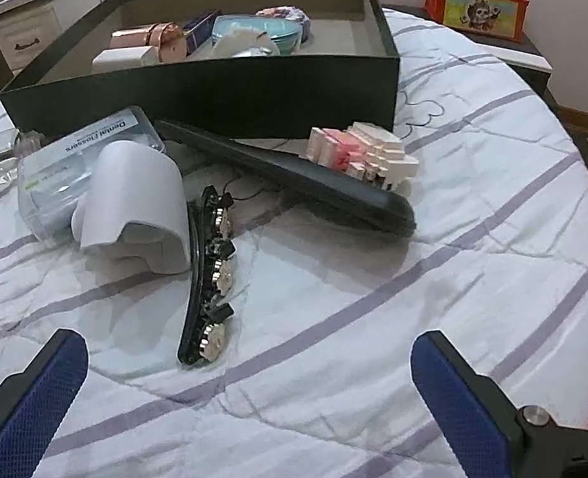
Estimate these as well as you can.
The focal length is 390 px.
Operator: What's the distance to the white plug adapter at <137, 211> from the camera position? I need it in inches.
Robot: 5.9
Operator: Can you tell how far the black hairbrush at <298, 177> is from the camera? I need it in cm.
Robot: 16.9
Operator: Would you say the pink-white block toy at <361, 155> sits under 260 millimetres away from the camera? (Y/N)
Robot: Y
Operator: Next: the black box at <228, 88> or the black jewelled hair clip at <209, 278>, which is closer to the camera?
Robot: black jewelled hair clip
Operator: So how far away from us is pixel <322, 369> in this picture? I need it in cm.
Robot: 14.3
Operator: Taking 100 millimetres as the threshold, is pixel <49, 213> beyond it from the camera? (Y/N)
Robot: Y
